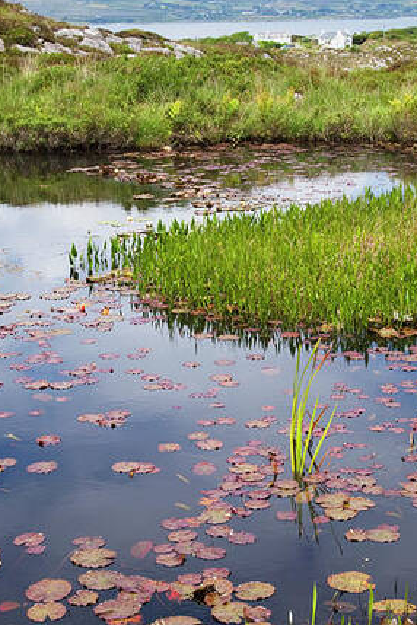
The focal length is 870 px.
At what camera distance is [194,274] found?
10352 millimetres

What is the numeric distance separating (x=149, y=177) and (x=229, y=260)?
9.57 metres

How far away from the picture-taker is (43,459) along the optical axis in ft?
21.5

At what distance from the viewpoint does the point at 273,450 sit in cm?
652

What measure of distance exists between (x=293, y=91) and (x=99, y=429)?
75.5 feet

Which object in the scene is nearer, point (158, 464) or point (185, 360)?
point (158, 464)

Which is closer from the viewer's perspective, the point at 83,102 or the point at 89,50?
the point at 83,102

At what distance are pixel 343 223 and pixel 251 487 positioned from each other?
6.22m

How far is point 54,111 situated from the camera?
76.4ft

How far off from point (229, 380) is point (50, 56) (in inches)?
1165

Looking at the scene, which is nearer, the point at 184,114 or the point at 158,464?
the point at 158,464

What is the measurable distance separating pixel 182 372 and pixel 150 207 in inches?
329

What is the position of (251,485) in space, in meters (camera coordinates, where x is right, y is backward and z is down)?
(0.30, -6.03, 1.20)

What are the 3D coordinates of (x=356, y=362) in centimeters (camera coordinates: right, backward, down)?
(145, -843, 48)

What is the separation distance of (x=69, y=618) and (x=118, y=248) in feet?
25.3

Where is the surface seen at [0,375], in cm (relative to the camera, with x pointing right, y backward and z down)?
(-195, -824, 59)

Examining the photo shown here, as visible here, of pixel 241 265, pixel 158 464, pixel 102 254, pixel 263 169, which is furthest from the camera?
pixel 263 169

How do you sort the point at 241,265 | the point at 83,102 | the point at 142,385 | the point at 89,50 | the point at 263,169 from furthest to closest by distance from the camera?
1. the point at 89,50
2. the point at 83,102
3. the point at 263,169
4. the point at 241,265
5. the point at 142,385

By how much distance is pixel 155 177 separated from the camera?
19459 mm

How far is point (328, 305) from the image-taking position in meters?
9.32

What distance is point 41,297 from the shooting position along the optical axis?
1083 centimetres

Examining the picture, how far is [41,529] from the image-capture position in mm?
5621

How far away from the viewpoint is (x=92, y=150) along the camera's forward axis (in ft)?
77.7
